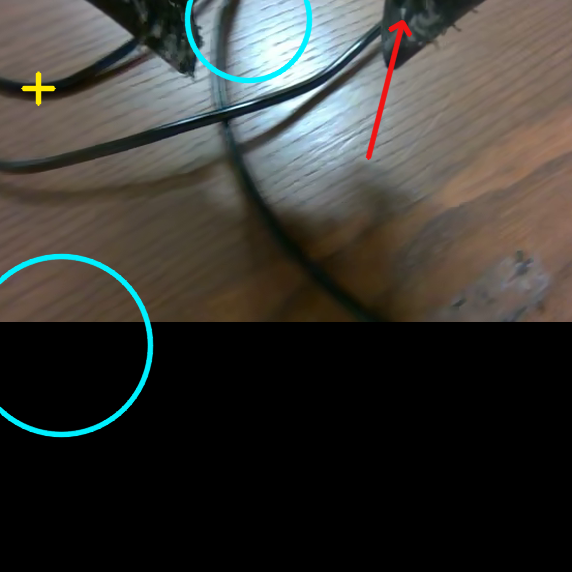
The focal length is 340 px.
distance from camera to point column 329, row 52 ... 144 mm.
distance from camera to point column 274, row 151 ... 128 mm.
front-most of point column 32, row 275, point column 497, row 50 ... Point column 32, row 275.
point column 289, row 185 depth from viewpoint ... 123 mm.
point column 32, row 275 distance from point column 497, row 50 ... 201 mm.
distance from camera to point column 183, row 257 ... 114 mm.
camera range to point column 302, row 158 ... 127 mm.
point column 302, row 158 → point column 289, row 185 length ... 12 mm.
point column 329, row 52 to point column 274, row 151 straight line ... 52 mm.
